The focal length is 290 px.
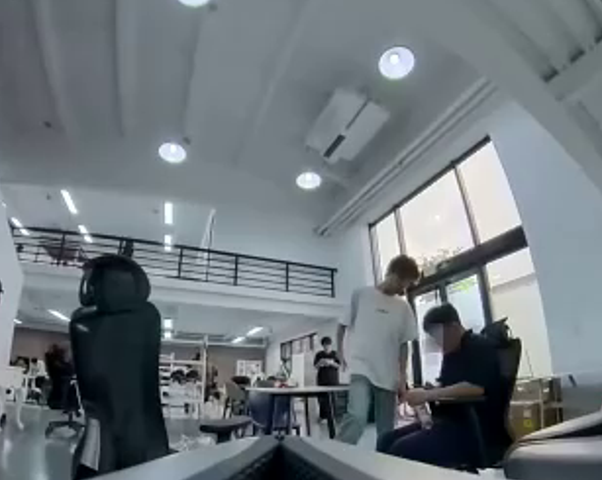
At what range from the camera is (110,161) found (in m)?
5.712

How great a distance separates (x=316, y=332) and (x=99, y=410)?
21.032ft

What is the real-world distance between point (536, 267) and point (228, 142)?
19.858 feet

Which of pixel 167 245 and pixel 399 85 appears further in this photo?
pixel 167 245

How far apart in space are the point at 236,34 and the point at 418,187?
444.9cm

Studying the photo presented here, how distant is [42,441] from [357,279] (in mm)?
6252

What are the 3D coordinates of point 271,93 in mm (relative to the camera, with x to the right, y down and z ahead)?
(-520, -2794, 5446)

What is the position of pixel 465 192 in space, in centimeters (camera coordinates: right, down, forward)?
(289.3, -89.7, 498.1)

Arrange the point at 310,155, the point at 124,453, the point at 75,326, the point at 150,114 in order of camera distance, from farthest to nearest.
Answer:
1. the point at 310,155
2. the point at 150,114
3. the point at 75,326
4. the point at 124,453

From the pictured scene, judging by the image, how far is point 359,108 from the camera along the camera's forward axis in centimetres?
518.8

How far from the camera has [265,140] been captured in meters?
6.398

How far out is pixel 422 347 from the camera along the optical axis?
15.474 ft

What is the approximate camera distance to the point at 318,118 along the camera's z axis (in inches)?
217.68

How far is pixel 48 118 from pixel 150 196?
9.049 feet

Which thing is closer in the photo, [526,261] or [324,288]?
[526,261]

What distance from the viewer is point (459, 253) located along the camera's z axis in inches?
189.44

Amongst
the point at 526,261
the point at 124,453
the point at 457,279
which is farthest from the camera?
the point at 457,279

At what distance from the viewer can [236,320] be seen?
21.406 feet

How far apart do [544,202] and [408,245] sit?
2895 mm

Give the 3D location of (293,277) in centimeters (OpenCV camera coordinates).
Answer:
(-18.7, 89.6, 711.0)

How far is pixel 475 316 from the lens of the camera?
432.0 cm

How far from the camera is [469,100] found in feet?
14.589

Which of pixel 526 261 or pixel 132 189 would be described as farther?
pixel 132 189
